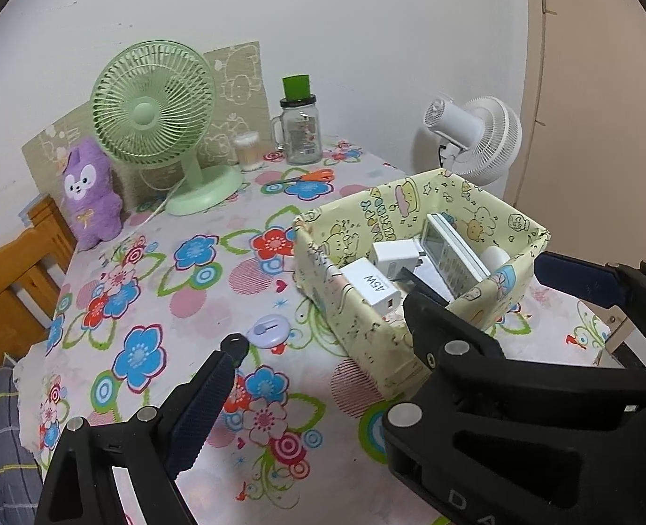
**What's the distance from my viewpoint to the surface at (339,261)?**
About 0.298 m.

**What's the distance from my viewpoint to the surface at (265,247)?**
About 0.385 m.

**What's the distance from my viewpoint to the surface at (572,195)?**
About 0.800 m.

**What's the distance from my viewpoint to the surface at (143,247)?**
About 0.432 m.

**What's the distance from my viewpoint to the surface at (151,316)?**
About 0.316 m.

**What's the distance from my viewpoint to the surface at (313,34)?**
About 0.519 m.

